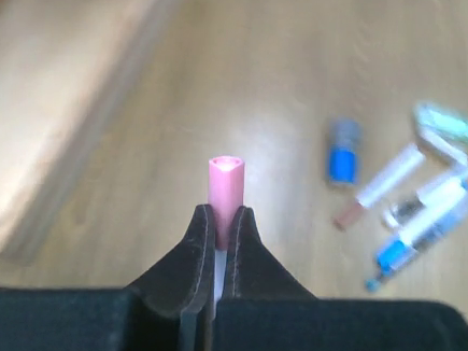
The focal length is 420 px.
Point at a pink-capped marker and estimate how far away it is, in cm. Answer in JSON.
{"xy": [227, 169], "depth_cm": 13.8}
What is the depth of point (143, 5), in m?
0.49
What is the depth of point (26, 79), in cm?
50.9
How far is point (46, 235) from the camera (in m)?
0.44
